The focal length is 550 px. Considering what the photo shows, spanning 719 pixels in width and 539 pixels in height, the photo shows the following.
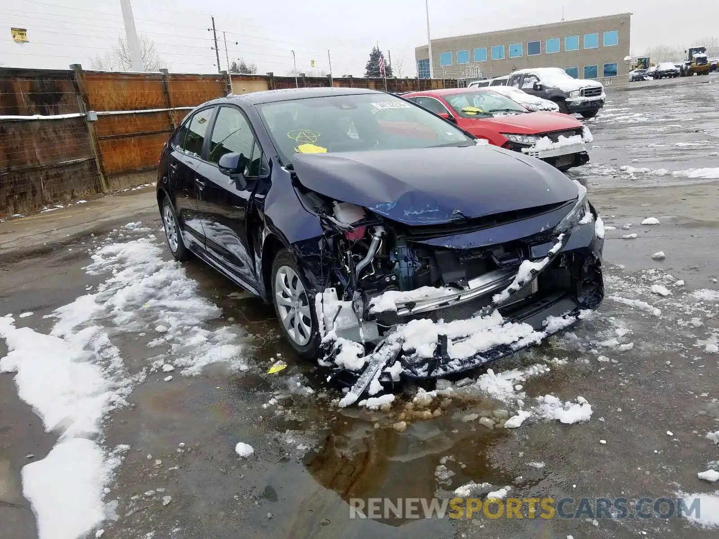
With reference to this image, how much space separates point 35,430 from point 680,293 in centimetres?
424

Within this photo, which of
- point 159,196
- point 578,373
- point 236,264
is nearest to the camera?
point 578,373

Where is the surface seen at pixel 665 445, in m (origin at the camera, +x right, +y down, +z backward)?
(1.35, 0.78, -2.45)

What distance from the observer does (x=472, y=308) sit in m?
2.98

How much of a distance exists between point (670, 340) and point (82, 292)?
4.99 m

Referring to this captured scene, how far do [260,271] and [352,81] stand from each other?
18.0 m

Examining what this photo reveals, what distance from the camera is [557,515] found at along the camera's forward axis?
2127 millimetres

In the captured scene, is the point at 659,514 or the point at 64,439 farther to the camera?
the point at 64,439

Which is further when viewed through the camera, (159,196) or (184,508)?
(159,196)

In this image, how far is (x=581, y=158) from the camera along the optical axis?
319 inches

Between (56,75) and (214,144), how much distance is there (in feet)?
24.9

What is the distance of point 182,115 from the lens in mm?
13328

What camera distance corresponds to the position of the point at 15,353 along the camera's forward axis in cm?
402

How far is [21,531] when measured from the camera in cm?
231

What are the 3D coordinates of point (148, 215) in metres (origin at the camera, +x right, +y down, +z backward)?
(-3.38, -0.86, -8.88)

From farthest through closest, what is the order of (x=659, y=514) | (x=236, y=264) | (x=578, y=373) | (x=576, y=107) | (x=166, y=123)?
(x=576, y=107) → (x=166, y=123) → (x=236, y=264) → (x=578, y=373) → (x=659, y=514)

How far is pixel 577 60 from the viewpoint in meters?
63.8

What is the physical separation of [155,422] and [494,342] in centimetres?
190

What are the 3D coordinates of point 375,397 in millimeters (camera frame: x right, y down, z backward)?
(88, 685, -2973)

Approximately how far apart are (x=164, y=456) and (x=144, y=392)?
0.75m

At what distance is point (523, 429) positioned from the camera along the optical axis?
8.71ft

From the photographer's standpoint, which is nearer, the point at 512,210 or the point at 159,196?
the point at 512,210

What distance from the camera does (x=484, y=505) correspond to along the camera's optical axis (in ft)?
7.27
